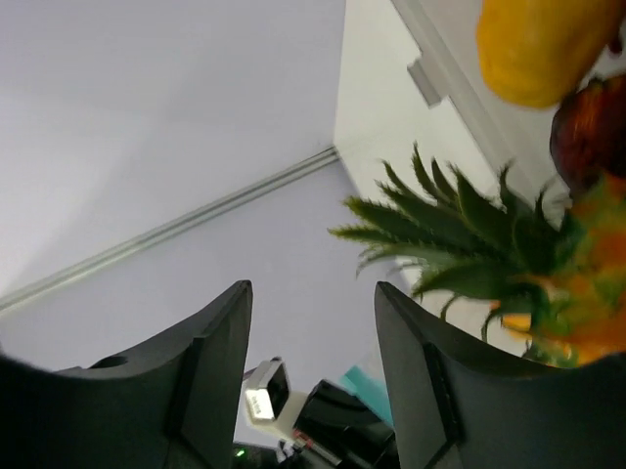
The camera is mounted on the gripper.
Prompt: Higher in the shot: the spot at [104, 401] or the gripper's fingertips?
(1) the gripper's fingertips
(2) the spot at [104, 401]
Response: 1

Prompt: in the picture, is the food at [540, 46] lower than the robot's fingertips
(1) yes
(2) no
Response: 2

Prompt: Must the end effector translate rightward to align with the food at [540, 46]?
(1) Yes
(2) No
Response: 1

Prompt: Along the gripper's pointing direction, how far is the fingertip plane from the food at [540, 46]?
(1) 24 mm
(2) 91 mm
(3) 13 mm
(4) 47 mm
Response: 2

